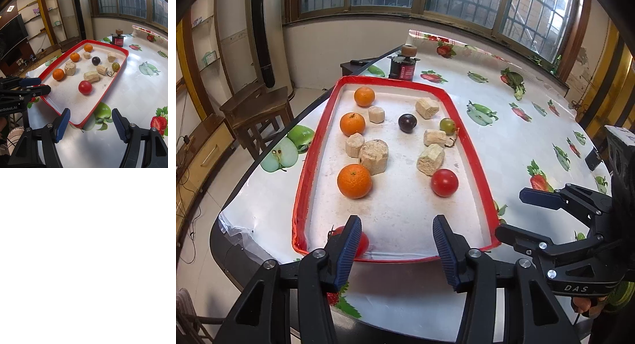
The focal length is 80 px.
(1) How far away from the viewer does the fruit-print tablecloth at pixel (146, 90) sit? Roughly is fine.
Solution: 164 millimeters
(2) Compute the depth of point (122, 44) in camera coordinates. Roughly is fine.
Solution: 318 millimeters
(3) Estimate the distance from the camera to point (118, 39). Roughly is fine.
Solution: 300 millimeters
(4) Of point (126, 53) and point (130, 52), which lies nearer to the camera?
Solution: point (126, 53)
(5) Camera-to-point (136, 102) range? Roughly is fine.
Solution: 154 millimeters
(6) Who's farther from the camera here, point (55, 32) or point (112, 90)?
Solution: point (55, 32)
